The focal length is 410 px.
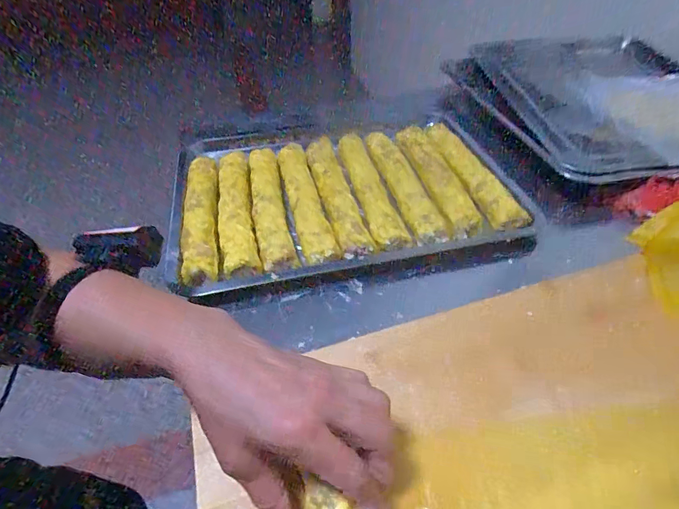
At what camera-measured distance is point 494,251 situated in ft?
1.509

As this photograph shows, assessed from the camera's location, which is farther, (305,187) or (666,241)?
(305,187)

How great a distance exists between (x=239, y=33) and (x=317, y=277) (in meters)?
0.278

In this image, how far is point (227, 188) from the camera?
51.7 centimetres

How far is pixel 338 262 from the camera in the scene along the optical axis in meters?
0.435

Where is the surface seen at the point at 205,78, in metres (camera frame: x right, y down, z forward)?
(-0.181, -0.237, 0.552)

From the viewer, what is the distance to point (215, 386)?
0.809 feet

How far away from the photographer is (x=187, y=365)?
25.7 centimetres

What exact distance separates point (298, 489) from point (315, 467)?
0.020 metres

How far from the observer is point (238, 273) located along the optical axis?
422 millimetres

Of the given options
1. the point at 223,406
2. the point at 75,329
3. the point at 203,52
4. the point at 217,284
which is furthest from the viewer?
the point at 203,52

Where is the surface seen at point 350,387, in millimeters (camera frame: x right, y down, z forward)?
(7, 85, 262)

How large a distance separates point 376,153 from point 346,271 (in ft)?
0.720

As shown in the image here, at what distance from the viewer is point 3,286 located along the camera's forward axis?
27.1 centimetres

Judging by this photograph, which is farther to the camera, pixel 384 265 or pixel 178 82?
pixel 178 82

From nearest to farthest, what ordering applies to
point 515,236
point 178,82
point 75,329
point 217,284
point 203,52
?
point 75,329, point 217,284, point 515,236, point 203,52, point 178,82

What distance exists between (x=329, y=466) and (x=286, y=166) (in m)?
0.410

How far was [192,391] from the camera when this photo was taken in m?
0.248

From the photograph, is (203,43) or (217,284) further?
(203,43)

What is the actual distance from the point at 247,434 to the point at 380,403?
0.276 ft

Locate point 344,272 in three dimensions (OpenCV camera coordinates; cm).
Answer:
(0.6, 1.9, 43.2)

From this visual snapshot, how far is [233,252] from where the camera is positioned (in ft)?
1.457

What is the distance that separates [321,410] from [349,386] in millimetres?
27
